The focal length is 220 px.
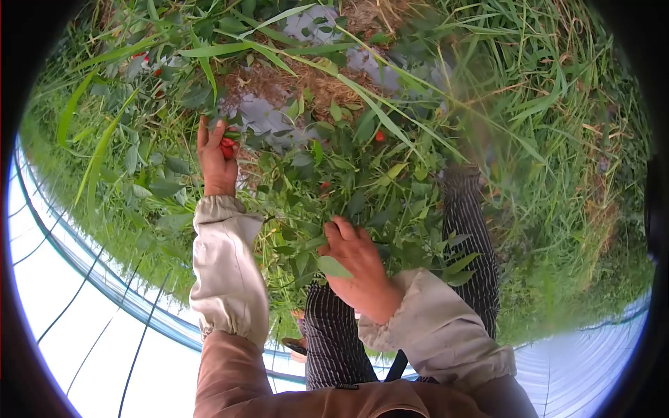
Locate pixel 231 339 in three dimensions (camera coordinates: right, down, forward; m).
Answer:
(-0.133, 0.165, 0.213)

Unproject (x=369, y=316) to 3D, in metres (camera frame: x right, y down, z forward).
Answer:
(0.044, 0.141, 0.257)

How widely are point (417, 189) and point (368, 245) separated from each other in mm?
121

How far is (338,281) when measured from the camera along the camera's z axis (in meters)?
0.280

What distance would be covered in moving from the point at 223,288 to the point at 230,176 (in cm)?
19.8

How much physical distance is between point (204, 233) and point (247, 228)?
79 millimetres

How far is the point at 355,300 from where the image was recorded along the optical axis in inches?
10.44

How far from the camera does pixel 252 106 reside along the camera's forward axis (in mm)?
535

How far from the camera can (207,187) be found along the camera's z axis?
0.331 metres

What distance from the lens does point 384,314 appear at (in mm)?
247

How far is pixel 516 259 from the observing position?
0.599 meters

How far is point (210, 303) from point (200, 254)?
0.284 ft

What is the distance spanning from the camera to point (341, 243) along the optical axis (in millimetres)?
307

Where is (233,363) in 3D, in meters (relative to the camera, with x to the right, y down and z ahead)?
(-0.116, 0.173, 0.176)

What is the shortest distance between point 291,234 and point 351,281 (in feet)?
0.561

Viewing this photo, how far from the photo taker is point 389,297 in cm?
25.7

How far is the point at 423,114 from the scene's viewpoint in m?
0.428
